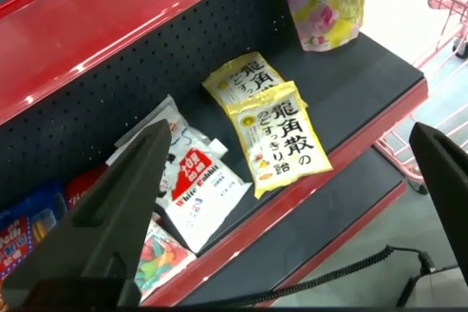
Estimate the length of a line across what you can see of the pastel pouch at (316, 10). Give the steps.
True span ≈ 14.6 cm
Edge pixels: (290, 10), (363, 10)
Apparent span = 363 - 290 = 73 px
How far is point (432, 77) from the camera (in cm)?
110.8
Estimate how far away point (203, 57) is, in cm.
60.7
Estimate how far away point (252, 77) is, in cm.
60.9
